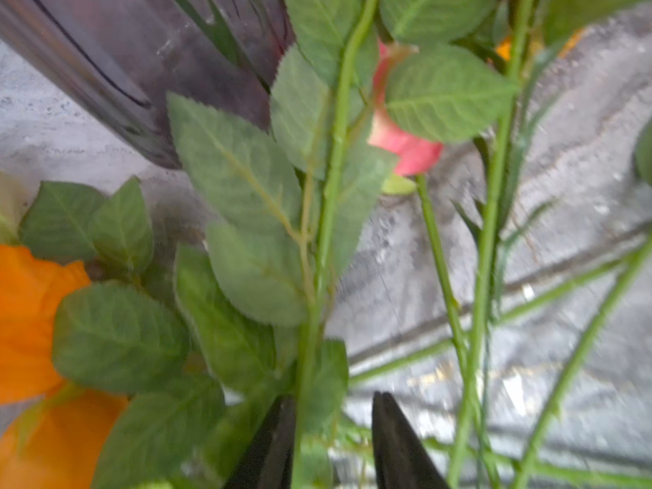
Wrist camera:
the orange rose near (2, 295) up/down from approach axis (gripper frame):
0.8in up
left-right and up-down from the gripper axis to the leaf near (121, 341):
3.3in left, 0.2in up
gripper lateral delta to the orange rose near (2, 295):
5.2in left
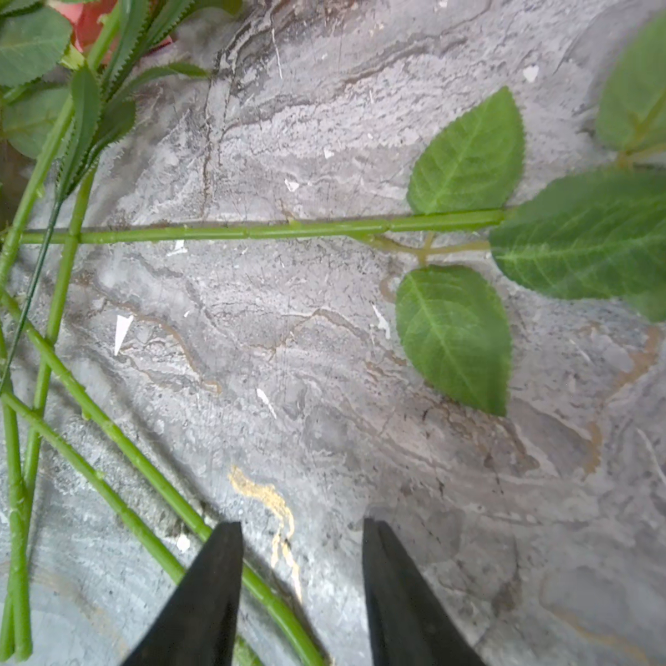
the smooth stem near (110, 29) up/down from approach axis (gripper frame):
4.8in up
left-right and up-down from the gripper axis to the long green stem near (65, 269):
4.6in left, 1.2in up
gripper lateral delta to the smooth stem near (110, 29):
3.2in left
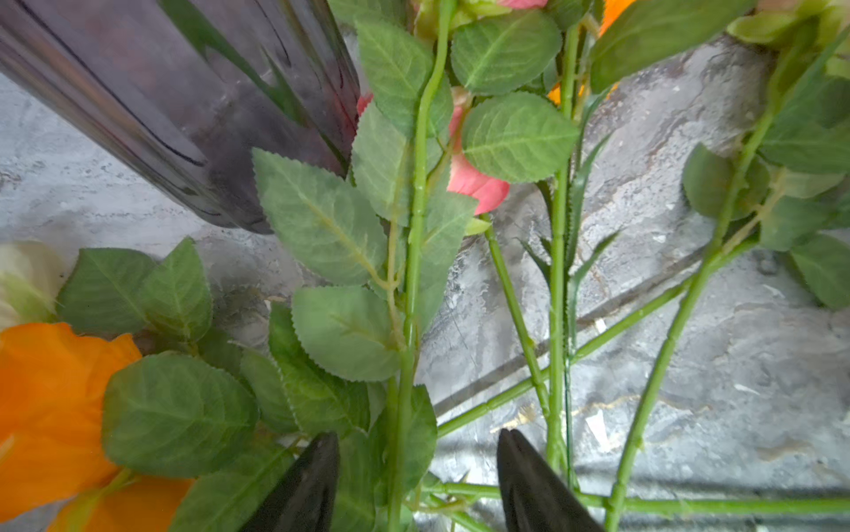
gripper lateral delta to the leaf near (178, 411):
3.4in left
